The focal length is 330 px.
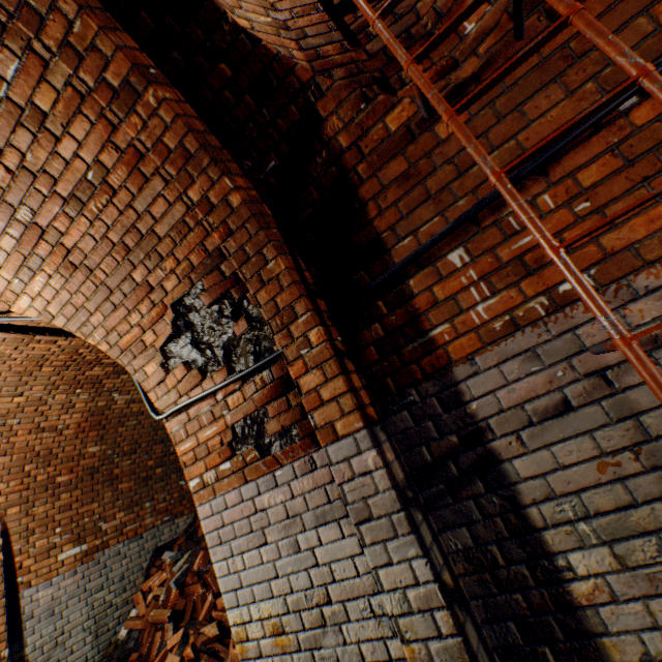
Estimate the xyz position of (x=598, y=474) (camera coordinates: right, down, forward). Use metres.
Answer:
(1.02, 0.55, 1.26)

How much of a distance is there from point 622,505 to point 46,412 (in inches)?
258

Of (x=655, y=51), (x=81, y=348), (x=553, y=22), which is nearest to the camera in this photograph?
(x=655, y=51)

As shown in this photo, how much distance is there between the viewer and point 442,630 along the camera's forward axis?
4.24 feet

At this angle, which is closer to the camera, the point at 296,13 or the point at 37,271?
the point at 296,13

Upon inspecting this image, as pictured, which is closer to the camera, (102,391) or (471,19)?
(471,19)

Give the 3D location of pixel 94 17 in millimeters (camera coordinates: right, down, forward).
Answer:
(-1047, -1391, 1467)

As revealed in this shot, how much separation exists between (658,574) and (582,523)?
9.4 inches

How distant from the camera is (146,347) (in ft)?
8.23

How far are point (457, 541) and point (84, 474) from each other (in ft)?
20.9

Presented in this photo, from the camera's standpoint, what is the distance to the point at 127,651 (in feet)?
16.5

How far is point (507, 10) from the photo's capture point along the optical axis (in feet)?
4.53

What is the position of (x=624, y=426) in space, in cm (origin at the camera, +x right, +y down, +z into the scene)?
(110, 36, 124)

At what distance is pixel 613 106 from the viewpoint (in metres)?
1.24

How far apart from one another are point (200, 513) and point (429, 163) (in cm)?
260

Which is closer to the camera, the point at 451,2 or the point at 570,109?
the point at 570,109

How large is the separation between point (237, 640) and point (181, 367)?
1756 mm

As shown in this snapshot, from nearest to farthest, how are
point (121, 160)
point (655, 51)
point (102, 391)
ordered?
point (655, 51)
point (121, 160)
point (102, 391)

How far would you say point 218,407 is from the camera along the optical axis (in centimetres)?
226

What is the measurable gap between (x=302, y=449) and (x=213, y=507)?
2.90 ft

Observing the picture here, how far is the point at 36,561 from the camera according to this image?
15.6 ft

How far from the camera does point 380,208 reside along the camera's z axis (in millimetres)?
1710

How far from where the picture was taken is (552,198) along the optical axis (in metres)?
1.38
